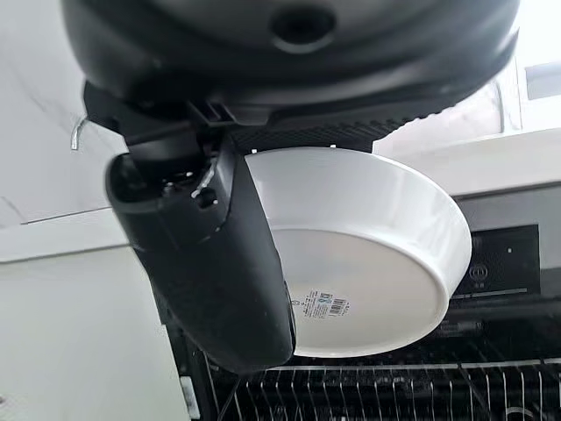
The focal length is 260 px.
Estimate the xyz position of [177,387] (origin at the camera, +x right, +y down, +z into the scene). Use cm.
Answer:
(-12.4, 20.4, 32.2)

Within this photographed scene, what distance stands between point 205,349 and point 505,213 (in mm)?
239

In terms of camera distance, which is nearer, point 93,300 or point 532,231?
point 532,231

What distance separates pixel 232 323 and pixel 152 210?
0.124ft

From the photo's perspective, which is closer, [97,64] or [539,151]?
[97,64]

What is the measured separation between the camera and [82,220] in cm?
27.3

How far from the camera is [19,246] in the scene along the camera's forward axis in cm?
29.6

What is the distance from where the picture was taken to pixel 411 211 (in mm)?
111

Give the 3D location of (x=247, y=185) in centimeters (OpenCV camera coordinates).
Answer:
(-0.8, -0.8, 6.4)

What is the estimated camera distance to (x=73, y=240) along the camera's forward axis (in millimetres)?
278

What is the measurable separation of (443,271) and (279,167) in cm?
8.8

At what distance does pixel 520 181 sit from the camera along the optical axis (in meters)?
0.18

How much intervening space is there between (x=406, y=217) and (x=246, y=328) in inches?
3.06

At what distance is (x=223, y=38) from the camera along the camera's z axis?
0.128ft

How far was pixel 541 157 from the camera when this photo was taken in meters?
0.18

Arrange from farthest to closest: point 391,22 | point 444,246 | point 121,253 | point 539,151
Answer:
point 121,253 → point 539,151 → point 444,246 → point 391,22

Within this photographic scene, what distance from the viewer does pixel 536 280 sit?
0.21 metres
